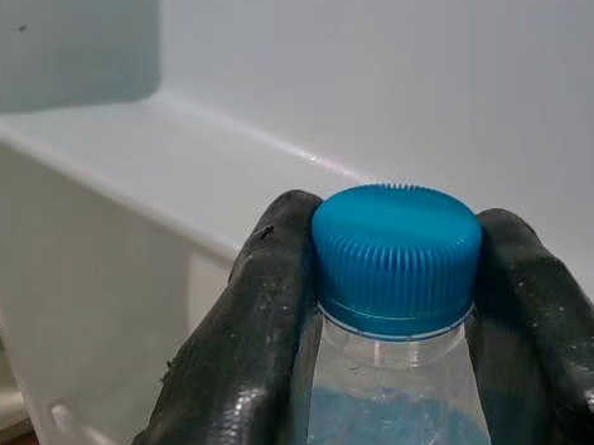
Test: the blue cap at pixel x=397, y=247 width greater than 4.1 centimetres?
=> Nope.
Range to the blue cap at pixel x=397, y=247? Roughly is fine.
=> 8 centimetres.
